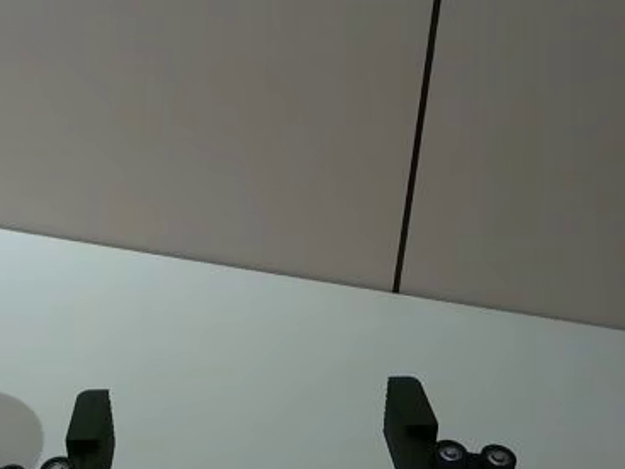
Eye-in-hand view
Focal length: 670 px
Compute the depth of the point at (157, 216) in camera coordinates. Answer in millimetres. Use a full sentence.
The estimated depth of the point at (157, 216) from the camera is 499 mm.

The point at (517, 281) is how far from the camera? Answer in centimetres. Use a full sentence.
The distance between the lens and the point at (517, 281) is 47.3 cm.

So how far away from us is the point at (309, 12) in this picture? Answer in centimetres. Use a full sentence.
In this image, the depth of the point at (309, 12) is roughly 40.7 cm.

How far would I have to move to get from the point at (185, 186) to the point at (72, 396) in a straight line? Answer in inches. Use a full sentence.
The estimated distance from the point at (72, 396) to the point at (185, 186) is 6.9 in.

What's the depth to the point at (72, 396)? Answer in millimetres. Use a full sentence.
The depth of the point at (72, 396) is 374 mm.

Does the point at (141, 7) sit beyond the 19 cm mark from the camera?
yep

